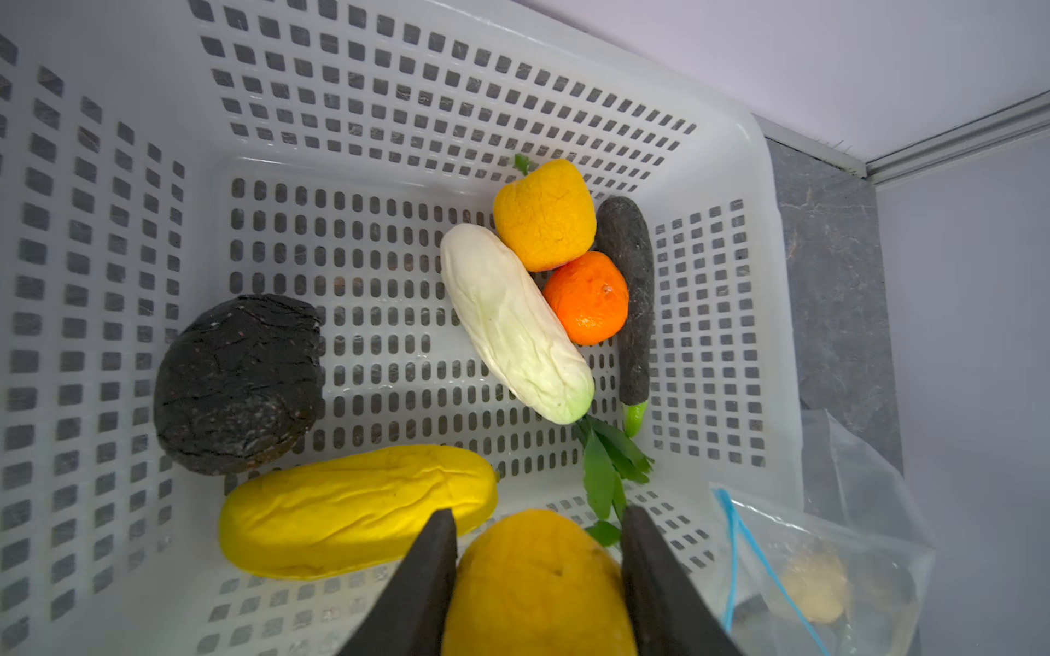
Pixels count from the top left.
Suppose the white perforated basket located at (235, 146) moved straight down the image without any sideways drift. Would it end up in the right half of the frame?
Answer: no
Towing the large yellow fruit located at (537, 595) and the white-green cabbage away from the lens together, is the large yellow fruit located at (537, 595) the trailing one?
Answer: yes
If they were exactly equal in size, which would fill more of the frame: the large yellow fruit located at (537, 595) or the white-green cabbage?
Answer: the large yellow fruit
